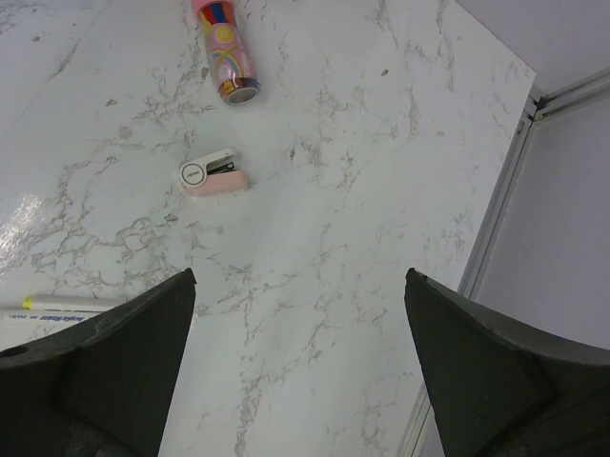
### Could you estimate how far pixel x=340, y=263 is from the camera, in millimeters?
Somewhere near 435 mm.

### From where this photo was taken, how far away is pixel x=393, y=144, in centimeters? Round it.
That's 48 cm.

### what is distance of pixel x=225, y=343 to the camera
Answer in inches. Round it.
15 in or so.

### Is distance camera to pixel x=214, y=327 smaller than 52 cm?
Yep

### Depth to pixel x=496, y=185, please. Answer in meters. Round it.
Looks like 0.53 m.

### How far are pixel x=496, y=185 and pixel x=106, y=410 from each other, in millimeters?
Roughly 564 mm in a straight line.

